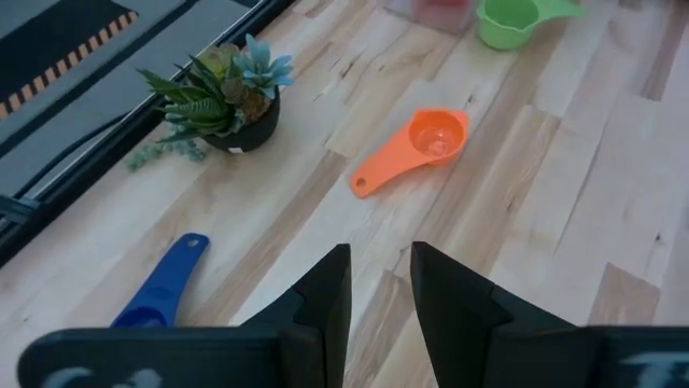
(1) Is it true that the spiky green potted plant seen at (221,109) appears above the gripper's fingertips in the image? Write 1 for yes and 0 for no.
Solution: 1
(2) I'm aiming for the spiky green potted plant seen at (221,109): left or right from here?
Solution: Left
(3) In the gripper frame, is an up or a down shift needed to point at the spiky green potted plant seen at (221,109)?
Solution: Up
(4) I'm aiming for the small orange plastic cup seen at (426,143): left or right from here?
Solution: Right
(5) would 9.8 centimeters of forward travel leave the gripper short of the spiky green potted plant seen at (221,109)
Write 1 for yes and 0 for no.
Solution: 1
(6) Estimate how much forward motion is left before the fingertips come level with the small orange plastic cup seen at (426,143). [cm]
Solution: ~28.3 centimeters
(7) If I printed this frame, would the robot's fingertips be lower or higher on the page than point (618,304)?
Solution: Higher
